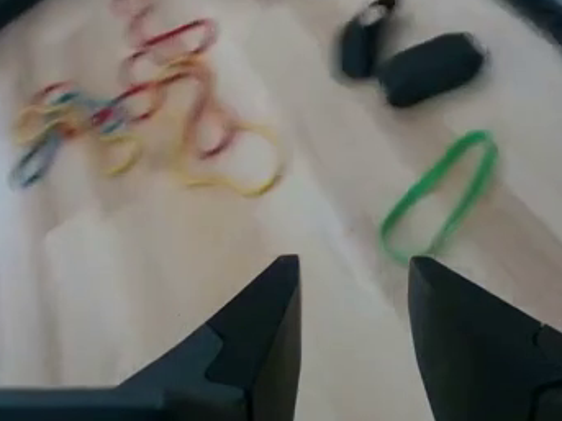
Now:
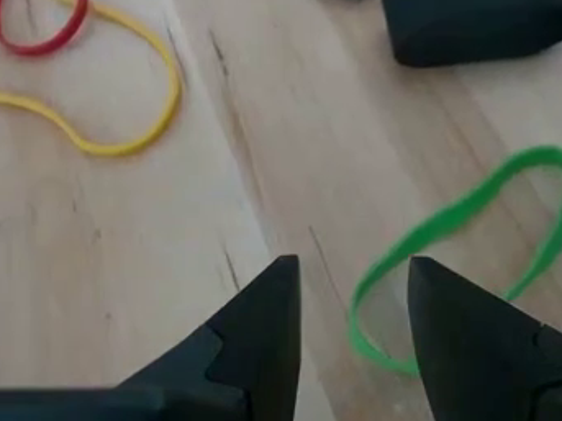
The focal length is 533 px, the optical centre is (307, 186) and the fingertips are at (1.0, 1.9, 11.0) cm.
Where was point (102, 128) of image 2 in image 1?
[248, 182]
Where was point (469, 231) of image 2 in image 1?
[441, 186]
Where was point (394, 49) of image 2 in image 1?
[389, 101]
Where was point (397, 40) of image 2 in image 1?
[389, 96]
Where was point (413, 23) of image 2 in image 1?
[395, 85]
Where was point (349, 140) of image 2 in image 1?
[372, 154]
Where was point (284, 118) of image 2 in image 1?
[337, 153]
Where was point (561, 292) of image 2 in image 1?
[501, 210]
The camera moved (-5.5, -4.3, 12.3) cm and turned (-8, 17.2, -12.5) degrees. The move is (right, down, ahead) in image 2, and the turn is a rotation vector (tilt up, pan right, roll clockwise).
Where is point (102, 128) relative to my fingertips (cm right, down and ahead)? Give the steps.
Same point in image 1: (248, 182)
Lens distortion: small
With the camera's turn undone = (248, 182) rotated by (8, -17.2, 12.5) degrees = (85, 71)
Shift in y = 71 - 128 = -57 px
Pixels from centre = 71 - 186 = -115 px
Depth = (focal length × move down - pixels from centre × move ahead) / shift = (533 × (-4.3) - (-115) × 12.3) / (-57) = (-2291.9 - (-1414.5)) / (-57) = -877.4 / (-57) = 15.4 cm
Right of the camera = (x - centre x) × depth / focal length = (102 - 307) × 15.4 / 533 = -5.9 cm
Down from the camera = (y - centre y) × depth / focal length = (128 - 186) × 15.4 / 533 = -1.7 cm
From the fingertips = (right, down, depth) - fingertips = (-5.9, -1.7, 15.4) - (1.0, 1.9, 11.0) = (-6.9, -3.6, 4.4) cm
If I closed now, would that point be between the fingertips? no
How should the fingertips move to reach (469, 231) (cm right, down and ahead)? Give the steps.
Same point in image 1: (441, 186)
Lens distortion: small
With the camera's turn undone = (441, 186) rotated by (8, -17.2, 12.5) degrees = (285, 123)
Shift in x = 285 - 469 = -184 px
Pixels from centre = 285 - 307 = -22 px
Depth = (focal length × move right - pixels from centre × move ahead) / shift = (533 × (-5.5) - (-22) × 12.3) / (-184) = (-2931.5 - (-270.6)) / (-184) = -2660.9 / (-184) = 14.5 cm
Right of the camera = (x - centre x) × depth / focal length = (469 - 307) × 14.5 / 533 = 4.4 cm
Down from the camera = (y - centre y) × depth / focal length = (231 - 186) × 14.5 / 533 = 1.2 cm
From the fingertips = (right, down, depth) - fingertips = (4.4, 1.2, 14.5) - (1.0, 1.9, 11.0) = (3.4, -0.7, 3.5) cm
If I closed now, would that point be between the fingertips? no
